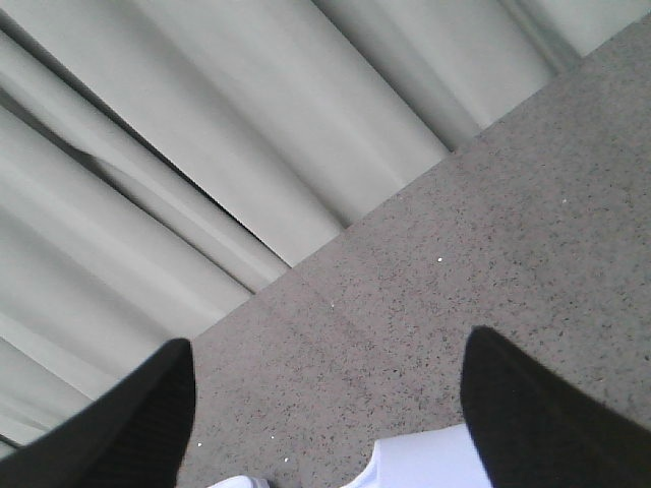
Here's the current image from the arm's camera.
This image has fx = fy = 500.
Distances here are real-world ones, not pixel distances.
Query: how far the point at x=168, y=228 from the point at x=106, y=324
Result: 21 cm
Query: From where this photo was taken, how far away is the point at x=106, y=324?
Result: 78 cm
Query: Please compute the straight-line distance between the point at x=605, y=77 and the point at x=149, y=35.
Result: 49 cm
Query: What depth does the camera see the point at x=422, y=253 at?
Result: 50 cm
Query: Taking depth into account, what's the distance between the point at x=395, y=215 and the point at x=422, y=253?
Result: 11 cm
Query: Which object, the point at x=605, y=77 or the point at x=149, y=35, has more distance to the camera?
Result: the point at x=149, y=35
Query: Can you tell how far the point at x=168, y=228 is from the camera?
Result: 70 cm
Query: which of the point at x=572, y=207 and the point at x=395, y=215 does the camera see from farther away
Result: the point at x=395, y=215
